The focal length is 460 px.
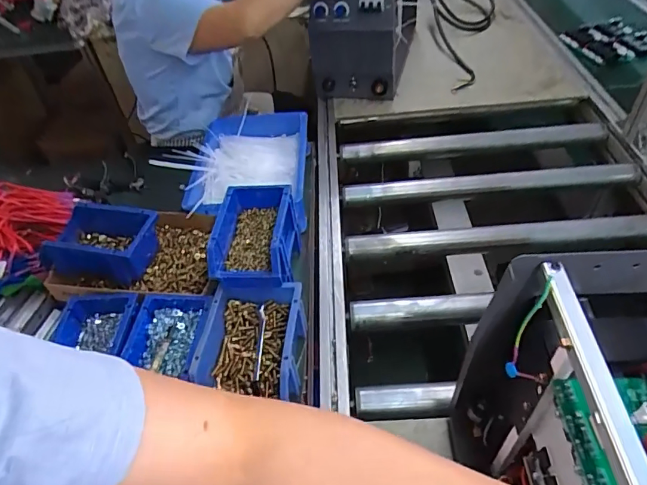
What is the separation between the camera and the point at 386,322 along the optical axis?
742mm

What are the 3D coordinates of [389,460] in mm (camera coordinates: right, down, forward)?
(37, 123, 257)

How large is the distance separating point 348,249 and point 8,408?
66.8 centimetres

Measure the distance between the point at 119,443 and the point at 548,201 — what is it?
919 mm

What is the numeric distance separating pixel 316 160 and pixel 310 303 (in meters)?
0.353

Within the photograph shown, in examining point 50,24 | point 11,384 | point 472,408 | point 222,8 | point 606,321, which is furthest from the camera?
point 50,24

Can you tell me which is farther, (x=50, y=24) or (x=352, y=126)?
(x=50, y=24)

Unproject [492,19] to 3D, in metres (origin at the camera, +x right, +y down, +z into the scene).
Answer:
(0.503, -0.664, 1.364)

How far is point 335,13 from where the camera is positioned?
104.7 centimetres

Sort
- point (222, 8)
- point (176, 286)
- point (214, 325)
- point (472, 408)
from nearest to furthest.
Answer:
point (472, 408)
point (214, 325)
point (176, 286)
point (222, 8)

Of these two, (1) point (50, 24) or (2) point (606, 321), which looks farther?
(1) point (50, 24)

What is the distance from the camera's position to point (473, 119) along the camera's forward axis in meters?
1.134

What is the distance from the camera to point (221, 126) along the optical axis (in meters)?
1.000

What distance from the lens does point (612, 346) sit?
1.251 feet

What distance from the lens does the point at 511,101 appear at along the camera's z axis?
3.558 ft

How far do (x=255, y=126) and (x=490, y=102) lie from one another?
0.561m

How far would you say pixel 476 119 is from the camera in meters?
1.129

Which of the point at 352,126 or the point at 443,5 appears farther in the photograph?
the point at 443,5

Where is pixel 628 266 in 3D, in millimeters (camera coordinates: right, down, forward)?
(251, 19, 377)

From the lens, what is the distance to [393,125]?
1.134 m

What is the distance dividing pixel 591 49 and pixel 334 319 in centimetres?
101.2

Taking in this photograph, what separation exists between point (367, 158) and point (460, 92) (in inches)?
12.27

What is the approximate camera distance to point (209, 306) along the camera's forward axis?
2.053 feet
